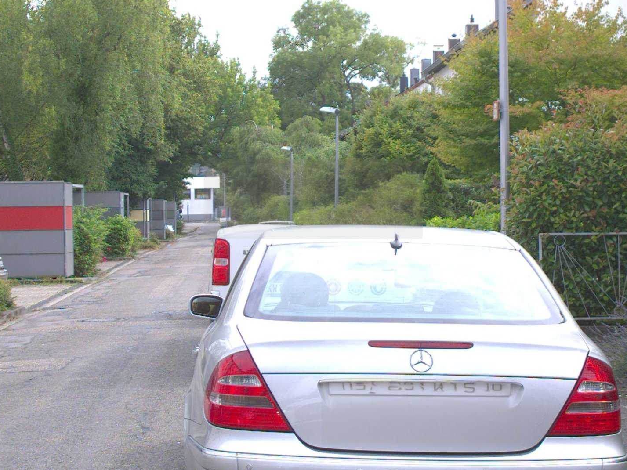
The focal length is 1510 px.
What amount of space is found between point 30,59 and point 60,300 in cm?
2232

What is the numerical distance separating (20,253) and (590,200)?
71.9ft

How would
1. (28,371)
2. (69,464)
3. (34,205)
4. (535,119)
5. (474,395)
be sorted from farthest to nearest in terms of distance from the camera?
(34,205) → (535,119) → (28,371) → (69,464) → (474,395)

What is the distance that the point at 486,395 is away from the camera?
17.9 ft

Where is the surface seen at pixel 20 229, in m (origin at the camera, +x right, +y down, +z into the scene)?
(-6.79, -0.13, 34.84)

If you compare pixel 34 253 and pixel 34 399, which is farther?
pixel 34 253

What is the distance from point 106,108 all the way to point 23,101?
2.98m

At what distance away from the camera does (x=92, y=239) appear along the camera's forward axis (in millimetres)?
38137

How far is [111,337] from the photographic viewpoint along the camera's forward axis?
18.7m

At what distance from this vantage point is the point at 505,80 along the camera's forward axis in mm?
19113

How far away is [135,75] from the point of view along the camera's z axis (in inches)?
1908

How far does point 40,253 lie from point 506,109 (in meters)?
18.6

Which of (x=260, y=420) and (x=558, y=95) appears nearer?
(x=260, y=420)

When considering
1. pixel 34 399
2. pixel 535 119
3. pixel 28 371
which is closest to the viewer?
pixel 34 399

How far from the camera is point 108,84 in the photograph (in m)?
50.4

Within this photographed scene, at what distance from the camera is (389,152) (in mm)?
35570

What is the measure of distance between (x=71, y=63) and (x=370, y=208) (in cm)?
3522

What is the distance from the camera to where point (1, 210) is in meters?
34.8

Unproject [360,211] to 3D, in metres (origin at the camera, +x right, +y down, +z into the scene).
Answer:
(0.42, -0.20, 13.35)

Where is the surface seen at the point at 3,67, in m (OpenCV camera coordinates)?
(-10.42, -5.59, 50.41)

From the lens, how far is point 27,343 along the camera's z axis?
18581mm

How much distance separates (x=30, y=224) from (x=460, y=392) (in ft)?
99.2
